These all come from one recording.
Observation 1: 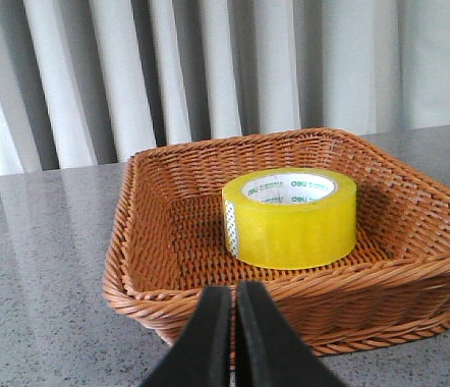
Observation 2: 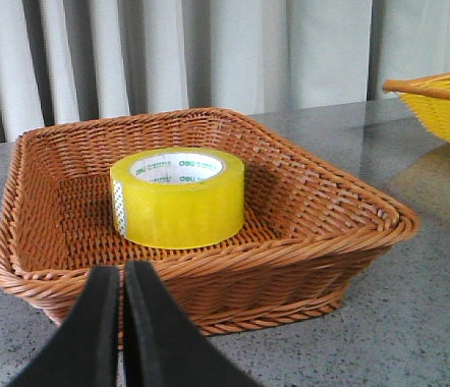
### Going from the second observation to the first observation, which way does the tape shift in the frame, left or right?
Right.

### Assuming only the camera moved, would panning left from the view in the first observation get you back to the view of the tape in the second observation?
No.

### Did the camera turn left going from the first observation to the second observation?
No.

